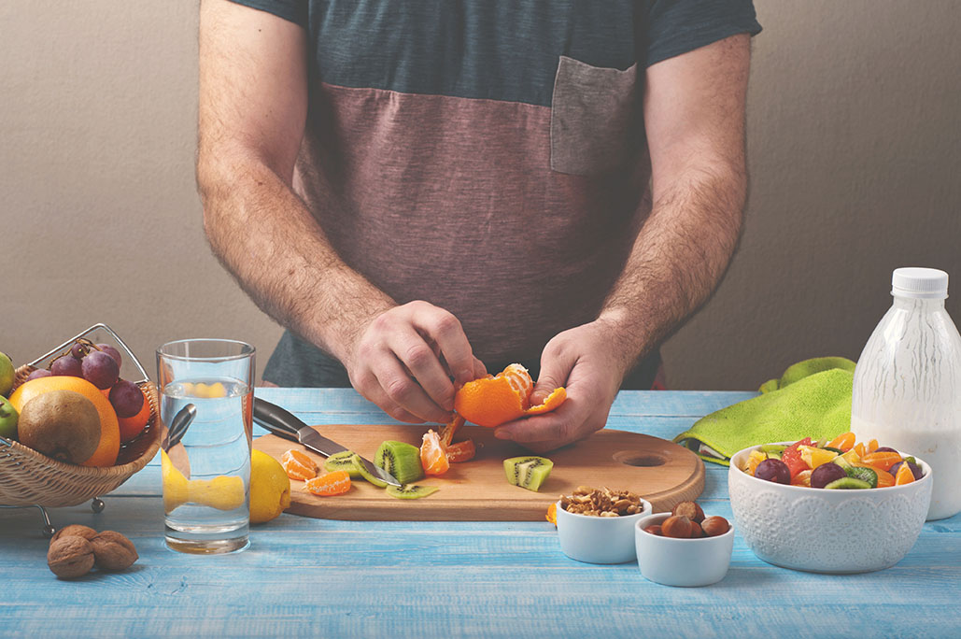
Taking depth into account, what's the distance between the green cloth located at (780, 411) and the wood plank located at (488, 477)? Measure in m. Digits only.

0.31

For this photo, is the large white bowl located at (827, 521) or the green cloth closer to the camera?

large white bowl

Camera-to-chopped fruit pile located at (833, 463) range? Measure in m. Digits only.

1.11

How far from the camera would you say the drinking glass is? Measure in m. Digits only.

1.12

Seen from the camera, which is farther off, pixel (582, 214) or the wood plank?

pixel (582, 214)

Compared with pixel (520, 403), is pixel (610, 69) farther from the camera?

yes

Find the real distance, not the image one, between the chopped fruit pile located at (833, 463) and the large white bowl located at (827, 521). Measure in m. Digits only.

0.04

